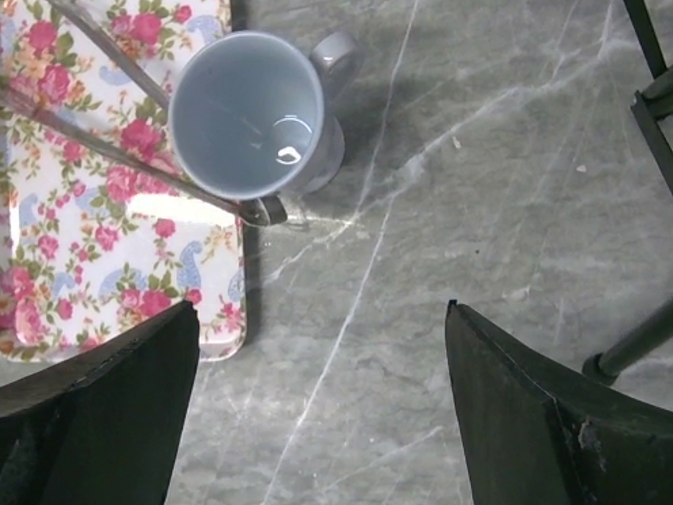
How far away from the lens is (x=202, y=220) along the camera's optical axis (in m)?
0.380

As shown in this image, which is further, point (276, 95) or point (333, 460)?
point (333, 460)

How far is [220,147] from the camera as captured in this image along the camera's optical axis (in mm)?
288

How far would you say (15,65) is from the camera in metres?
0.417

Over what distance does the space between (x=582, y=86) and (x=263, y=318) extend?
254 mm

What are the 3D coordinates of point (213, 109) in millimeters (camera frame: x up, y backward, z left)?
(78, -290, 67)

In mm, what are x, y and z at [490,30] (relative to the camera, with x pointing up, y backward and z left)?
(140, -334, -97)

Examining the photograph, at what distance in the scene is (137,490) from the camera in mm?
106

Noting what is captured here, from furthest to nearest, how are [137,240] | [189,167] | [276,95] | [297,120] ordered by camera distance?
1. [137,240]
2. [297,120]
3. [276,95]
4. [189,167]

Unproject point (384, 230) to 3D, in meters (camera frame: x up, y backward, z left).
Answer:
(0.015, -0.351, -0.032)

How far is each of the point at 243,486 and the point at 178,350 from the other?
0.942 ft

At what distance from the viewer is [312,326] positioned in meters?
0.364

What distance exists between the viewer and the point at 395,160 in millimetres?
349

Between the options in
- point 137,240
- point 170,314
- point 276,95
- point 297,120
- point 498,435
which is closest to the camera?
point 498,435

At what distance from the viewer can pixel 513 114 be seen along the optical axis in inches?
13.03

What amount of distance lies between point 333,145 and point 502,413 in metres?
0.262

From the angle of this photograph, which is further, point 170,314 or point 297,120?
point 297,120

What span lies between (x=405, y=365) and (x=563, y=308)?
0.105 meters

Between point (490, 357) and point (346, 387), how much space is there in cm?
26.7

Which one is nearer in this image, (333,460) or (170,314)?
(170,314)

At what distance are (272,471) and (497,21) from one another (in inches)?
13.19

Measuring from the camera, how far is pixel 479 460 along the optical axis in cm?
11.2

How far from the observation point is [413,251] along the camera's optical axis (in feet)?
1.139
